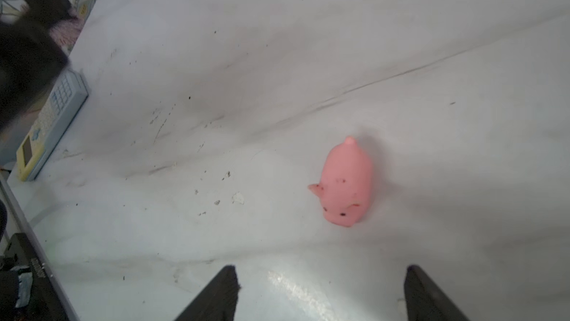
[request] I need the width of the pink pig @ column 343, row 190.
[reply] 3.1cm
